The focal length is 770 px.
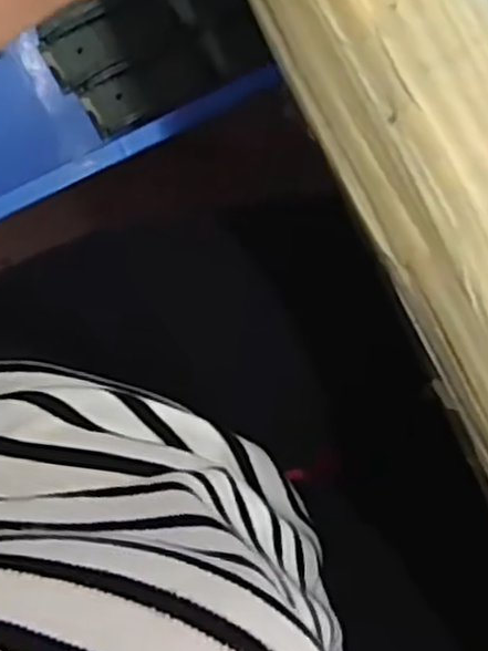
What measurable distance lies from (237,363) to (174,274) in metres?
0.065

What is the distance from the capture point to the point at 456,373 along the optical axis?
330 millimetres

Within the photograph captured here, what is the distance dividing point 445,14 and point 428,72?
2.5cm

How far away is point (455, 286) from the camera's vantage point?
307 mm

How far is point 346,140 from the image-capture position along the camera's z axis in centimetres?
30.1

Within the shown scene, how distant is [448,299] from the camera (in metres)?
0.311

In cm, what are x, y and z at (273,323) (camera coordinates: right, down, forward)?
(1.6, -0.3, 46.6)

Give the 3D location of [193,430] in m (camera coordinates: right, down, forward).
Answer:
(-0.026, 0.049, 0.384)

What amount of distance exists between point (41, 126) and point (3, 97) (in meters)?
0.035

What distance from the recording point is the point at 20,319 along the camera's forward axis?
1.436 ft

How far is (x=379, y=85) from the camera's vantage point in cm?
29.0

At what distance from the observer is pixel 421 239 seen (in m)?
0.305

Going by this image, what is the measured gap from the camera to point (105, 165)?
0.502 m

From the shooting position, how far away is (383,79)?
0.289 meters

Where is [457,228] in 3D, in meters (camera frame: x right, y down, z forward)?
(0.079, -0.038, 0.300)

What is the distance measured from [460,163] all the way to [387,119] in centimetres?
3.1
